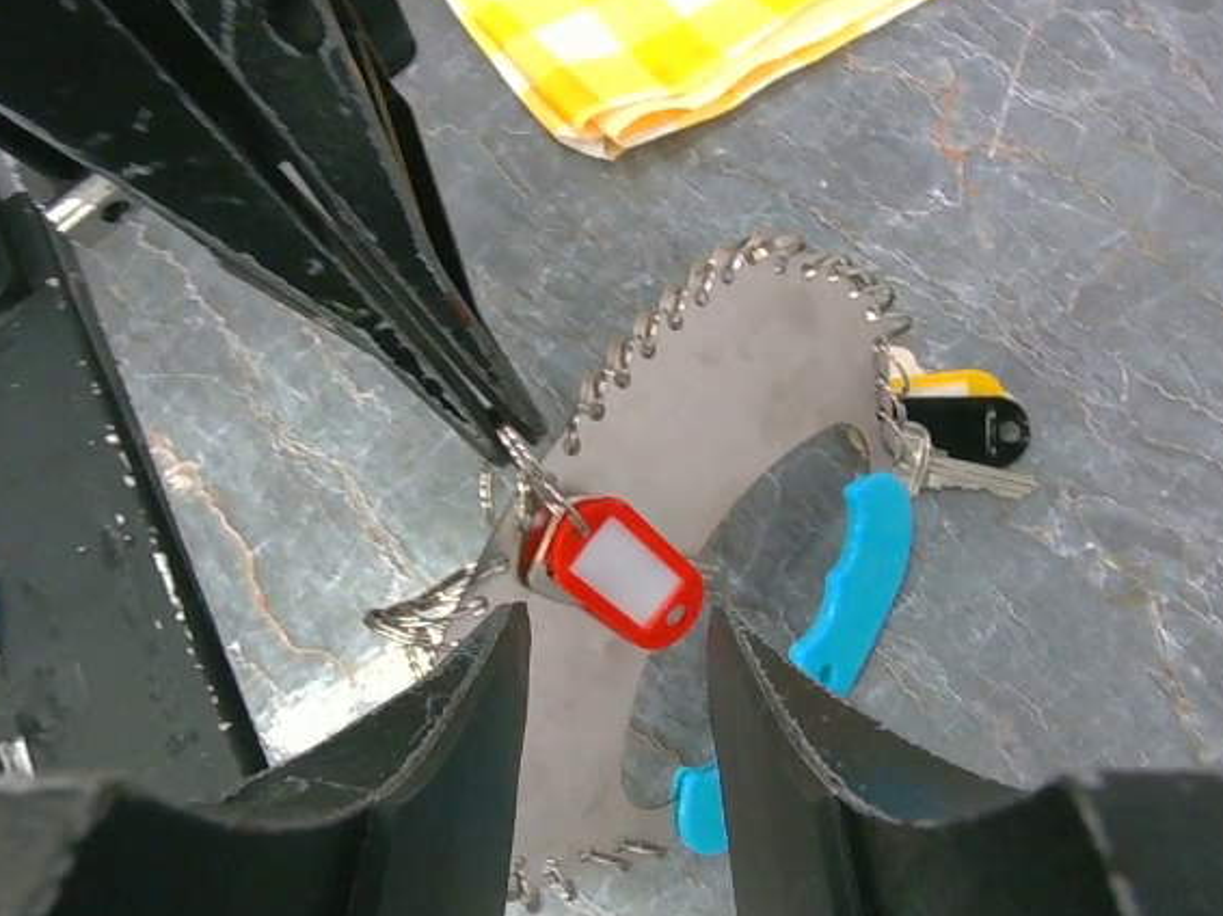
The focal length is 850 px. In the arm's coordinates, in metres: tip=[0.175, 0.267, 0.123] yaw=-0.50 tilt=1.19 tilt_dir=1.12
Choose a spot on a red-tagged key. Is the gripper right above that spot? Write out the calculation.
Red-tagged key: pixel (621, 571)
Where the gripper would land: (644, 666)
Offset right in the image ≈ -0.002 m
Offset up in the image ≈ 0.017 m
Image right, in the arm's axes = (cos(yaw), sin(yaw)) = (cos(-0.50), sin(-0.50)) = (0.878, -0.479)
Image up, in the arm's axes = (-sin(yaw), cos(yaw)) = (0.479, 0.878)
Move = offset right * image right + offset up * image up = -0.002 * (0.878, -0.479) + 0.017 * (0.479, 0.878) = (0.006, 0.016) m
Target = tip + move = (0.175, 0.267) + (0.006, 0.016) = (0.181, 0.283) m
Distance to move = sqrt(0.006^2 + 0.016^2) = 0.017 m
Lined up (within 0.02 m)? 0.017 < 0.02, so yes
